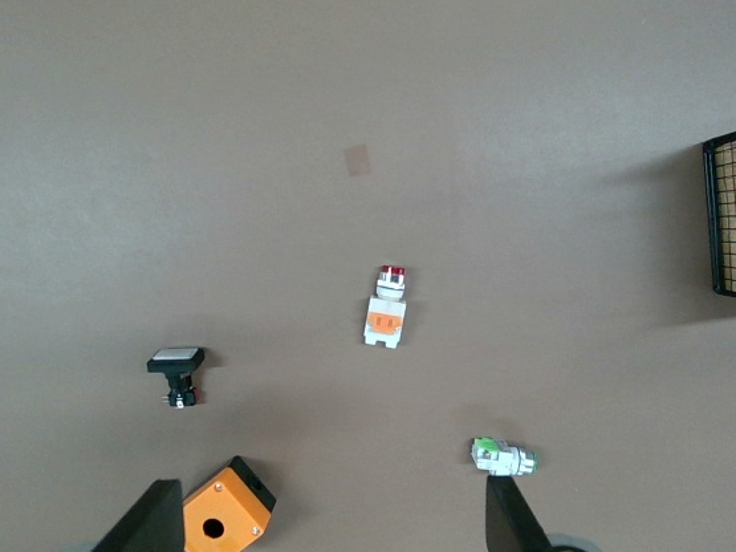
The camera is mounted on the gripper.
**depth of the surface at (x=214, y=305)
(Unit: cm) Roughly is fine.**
55

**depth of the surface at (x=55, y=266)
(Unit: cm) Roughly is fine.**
55

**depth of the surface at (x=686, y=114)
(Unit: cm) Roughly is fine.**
51

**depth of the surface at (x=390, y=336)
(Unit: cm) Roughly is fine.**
52

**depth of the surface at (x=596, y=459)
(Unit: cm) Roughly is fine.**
55

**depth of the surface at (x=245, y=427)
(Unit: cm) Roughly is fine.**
56

